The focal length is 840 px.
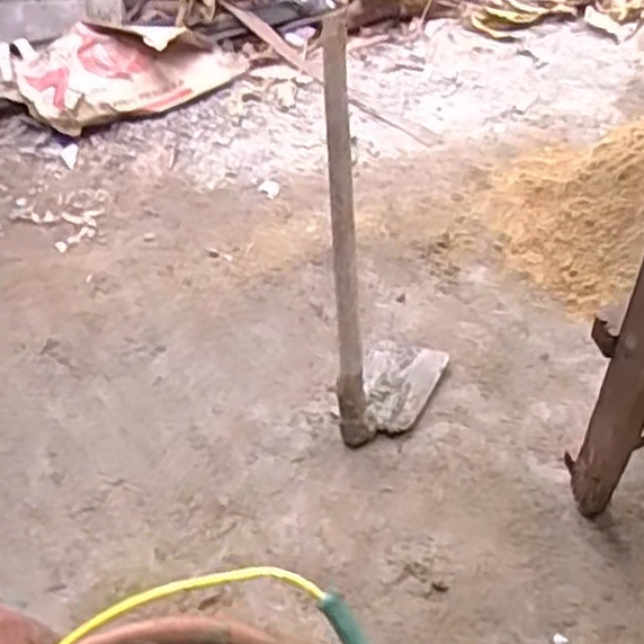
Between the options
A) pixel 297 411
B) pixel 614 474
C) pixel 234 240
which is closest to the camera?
pixel 614 474

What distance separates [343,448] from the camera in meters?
1.619

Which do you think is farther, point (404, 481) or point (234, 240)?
point (234, 240)

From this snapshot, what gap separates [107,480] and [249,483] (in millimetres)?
280

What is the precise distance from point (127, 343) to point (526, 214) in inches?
40.31

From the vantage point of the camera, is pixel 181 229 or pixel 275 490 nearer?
pixel 275 490

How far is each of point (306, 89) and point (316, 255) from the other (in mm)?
873

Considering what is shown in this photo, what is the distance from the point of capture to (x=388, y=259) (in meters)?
2.063

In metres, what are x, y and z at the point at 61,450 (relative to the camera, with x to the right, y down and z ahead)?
(-0.521, 0.255, 1.729)

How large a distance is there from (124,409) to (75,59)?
1.472 meters

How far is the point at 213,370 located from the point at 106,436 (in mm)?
266

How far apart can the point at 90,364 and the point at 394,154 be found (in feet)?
3.514

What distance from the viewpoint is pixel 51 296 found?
2.127 metres

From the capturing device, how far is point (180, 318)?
1991 millimetres

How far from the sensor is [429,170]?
2355 mm

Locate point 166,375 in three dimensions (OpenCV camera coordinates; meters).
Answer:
(-0.335, 0.112, 1.834)

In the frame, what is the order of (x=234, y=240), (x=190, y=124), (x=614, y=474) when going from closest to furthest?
(x=614, y=474)
(x=234, y=240)
(x=190, y=124)

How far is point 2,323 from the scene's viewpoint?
2060 mm

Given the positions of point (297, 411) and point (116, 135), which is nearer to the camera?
point (297, 411)

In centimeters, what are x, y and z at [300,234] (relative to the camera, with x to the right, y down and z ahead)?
(-5.6, -22.8, 215.9)

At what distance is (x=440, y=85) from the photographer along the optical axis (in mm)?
2653

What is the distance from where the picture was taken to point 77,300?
6.843 ft

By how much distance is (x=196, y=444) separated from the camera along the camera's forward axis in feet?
5.610
